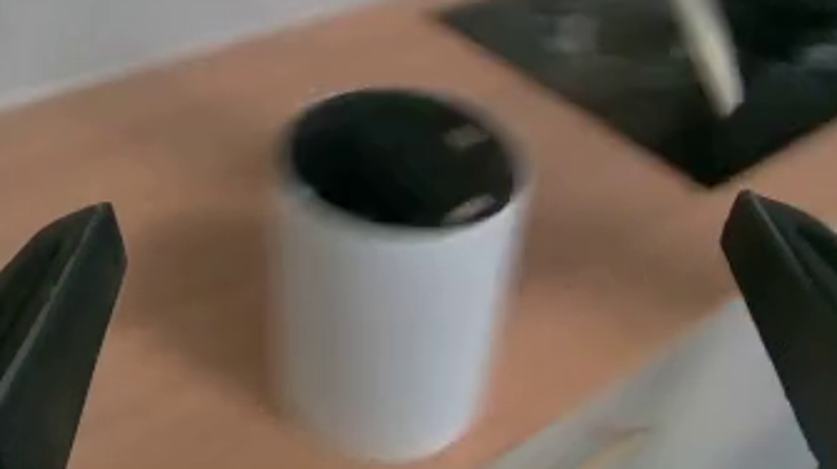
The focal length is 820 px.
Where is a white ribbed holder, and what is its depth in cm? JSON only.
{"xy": [388, 290], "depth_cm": 41.3}
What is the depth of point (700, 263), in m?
0.707
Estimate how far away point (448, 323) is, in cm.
43.1
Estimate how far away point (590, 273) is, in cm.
68.7
